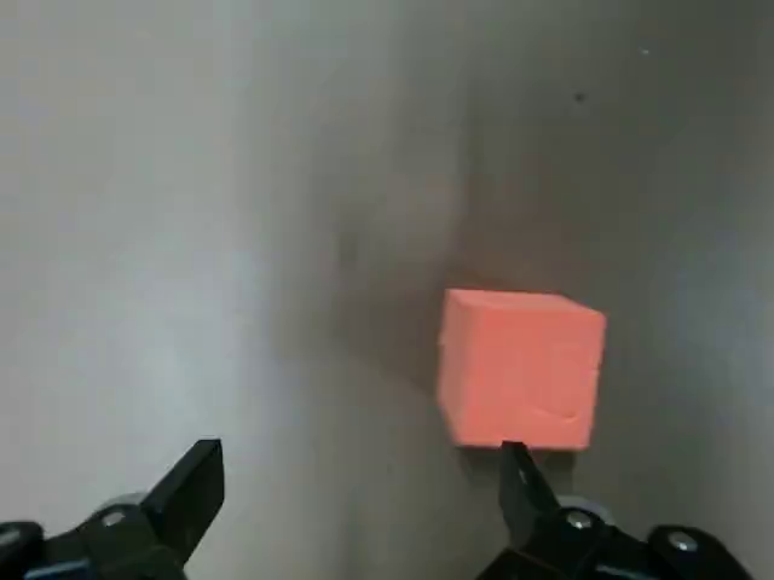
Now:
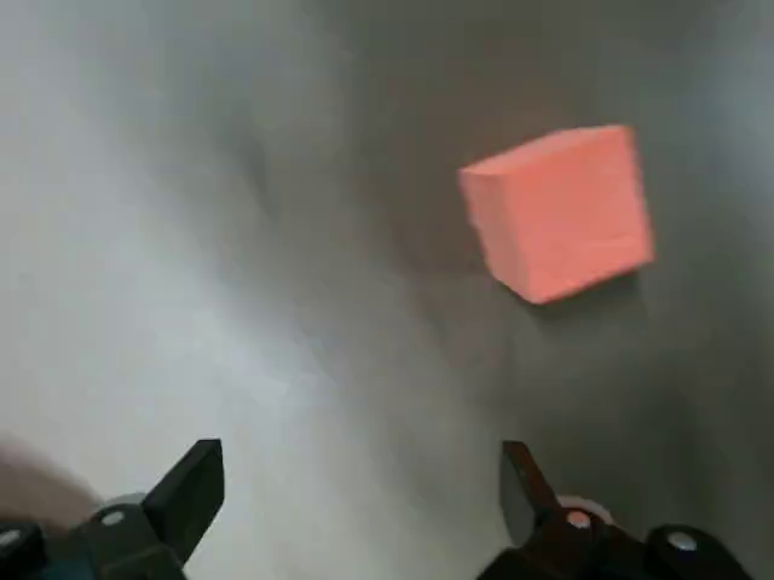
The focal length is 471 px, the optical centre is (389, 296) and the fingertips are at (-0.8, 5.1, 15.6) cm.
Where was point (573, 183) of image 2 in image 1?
[539, 345]
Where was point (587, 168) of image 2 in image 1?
[557, 337]
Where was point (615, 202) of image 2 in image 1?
[572, 380]
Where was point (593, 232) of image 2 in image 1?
[541, 399]
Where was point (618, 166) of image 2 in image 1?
[587, 347]
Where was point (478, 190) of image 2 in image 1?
[455, 314]
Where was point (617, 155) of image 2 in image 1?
[590, 337]
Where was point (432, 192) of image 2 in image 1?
[414, 297]
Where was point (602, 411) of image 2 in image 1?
out of view
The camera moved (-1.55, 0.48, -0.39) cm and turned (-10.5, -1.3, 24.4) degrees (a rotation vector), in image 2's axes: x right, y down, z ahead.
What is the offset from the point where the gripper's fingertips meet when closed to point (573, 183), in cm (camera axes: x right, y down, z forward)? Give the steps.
In image 1: (539, 345)
Lens distortion: small
With the camera's turn undone = (539, 345) rotated by (10.5, 1.3, -24.4) degrees = (541, 191)
Disparity in x = 541 - 573 = -32 px
Pixels from centre = 541 - 389 = 152 px
Depth = (focal length * move right - pixels from centre * move ahead) / disparity = (471 * (-1.55) - 152 * (-0.39)) / (-32) = (-730.05 - (-59.28)) / (-32) = -670.77 / (-32) = 21.0 cm
Right of the camera = (x - centre x) * depth / focal length = (573 - 389) * 21.0 / 471 = 8.2 cm
Down from the camera = (y - centre y) * depth / focal length = (183 - 296) * 21.0 / 471 = -5.0 cm
From the fingertips = (right, down, depth) - fingertips = (8.2, -5.0, 21.0) - (-0.8, 5.1, 15.6) = (9.0, -10.1, 5.4) cm
Between the fingers? no
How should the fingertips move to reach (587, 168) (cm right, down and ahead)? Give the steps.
In image 1: (557, 337)
Lens distortion: small
With the camera's turn undone = (557, 337) rotated by (10.5, 1.3, -24.4) degrees = (555, 176)
Disparity in x = 555 - 587 = -32 px
Pixels from centre = 555 - 389 = 166 px
Depth = (focal length * move right - pixels from centre * move ahead) / disparity = (471 * (-1.55) - 166 * (-0.39)) / (-32) = (-730.05 - (-64.74)) / (-32) = -665.31 / (-32) = 20.8 cm
Right of the camera = (x - centre x) * depth / focal length = (587 - 389) * 20.8 / 471 = 8.7 cm
Down from the camera = (y - centre y) * depth / focal length = (168 - 296) * 20.8 / 471 = -5.7 cm
From the fingertips = (right, down, depth) - fingertips = (8.7, -5.7, 20.8) - (-0.8, 5.1, 15.6) = (9.5, -10.8, 5.2) cm
Between the fingers? no
